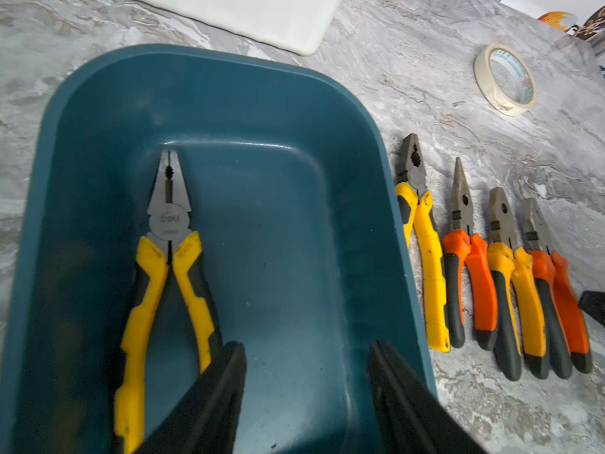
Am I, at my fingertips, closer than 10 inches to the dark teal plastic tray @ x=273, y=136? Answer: Yes
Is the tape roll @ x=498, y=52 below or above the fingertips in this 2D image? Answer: Above
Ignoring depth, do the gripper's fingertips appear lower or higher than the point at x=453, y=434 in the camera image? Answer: Higher
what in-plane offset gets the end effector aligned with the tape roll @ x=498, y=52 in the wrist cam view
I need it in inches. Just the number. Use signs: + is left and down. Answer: (-10.3, -4.6)
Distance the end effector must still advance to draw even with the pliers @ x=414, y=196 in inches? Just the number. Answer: 5.5
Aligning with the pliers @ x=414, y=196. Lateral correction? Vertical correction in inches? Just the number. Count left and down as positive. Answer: (-3.6, -0.1)
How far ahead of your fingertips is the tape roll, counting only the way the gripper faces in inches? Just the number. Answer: 13.4
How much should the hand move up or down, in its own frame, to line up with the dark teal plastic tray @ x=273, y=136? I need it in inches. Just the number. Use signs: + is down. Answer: -2.0
